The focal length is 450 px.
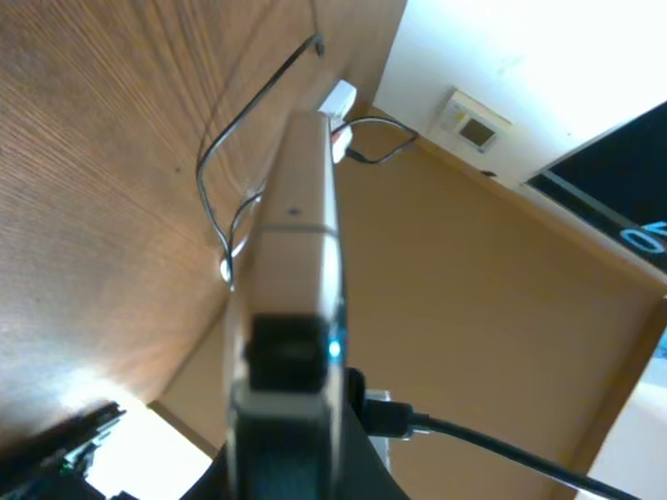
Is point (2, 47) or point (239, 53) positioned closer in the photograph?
point (2, 47)

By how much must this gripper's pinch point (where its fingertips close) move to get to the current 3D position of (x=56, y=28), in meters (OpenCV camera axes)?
(-0.101, -0.120, 0.072)

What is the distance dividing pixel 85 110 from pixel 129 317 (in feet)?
0.92

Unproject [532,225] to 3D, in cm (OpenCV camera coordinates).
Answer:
(44.4, -5.4, 103.3)

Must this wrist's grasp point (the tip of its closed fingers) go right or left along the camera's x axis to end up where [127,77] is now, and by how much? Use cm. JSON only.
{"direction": "left", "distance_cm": 9.8}

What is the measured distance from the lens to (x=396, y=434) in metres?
0.19

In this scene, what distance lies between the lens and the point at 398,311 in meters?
0.97

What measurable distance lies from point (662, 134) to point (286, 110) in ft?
1.86

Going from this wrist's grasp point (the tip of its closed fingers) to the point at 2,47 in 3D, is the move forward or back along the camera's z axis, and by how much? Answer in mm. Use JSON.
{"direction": "forward", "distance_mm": 57}

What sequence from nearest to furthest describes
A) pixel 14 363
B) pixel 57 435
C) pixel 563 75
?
pixel 14 363 → pixel 57 435 → pixel 563 75

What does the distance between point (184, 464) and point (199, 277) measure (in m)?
0.50

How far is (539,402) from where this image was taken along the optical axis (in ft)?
3.15

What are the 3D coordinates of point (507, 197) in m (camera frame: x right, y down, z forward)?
(0.392, -0.118, 1.042)

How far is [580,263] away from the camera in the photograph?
3.367 ft

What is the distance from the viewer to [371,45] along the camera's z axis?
0.67 metres

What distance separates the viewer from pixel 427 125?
101.3 centimetres

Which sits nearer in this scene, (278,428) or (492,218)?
(278,428)

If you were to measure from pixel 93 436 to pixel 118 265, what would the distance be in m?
0.26

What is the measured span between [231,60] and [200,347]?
75.6 cm

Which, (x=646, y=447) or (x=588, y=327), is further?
(x=646, y=447)

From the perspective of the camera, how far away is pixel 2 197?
19.4 centimetres

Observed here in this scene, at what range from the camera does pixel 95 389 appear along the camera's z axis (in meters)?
0.48

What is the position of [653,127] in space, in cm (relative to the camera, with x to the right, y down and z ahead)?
(46.6, -17.9, 68.0)

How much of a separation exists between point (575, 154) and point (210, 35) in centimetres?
76.0

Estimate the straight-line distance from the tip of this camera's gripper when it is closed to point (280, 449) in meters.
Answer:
0.04

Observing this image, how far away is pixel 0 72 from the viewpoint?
0.16 m

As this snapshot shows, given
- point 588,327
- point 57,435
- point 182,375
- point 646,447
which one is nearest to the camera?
point 57,435
